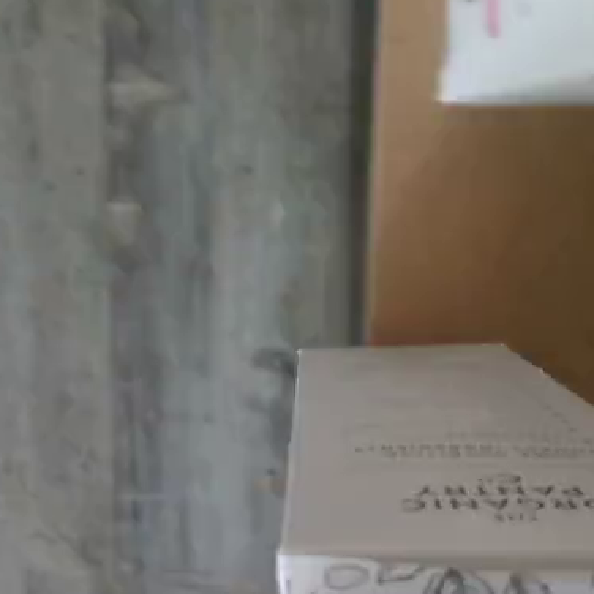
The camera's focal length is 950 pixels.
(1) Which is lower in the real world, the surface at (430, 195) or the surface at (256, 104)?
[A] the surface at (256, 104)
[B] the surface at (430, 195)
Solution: A
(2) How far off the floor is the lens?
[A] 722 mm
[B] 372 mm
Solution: B
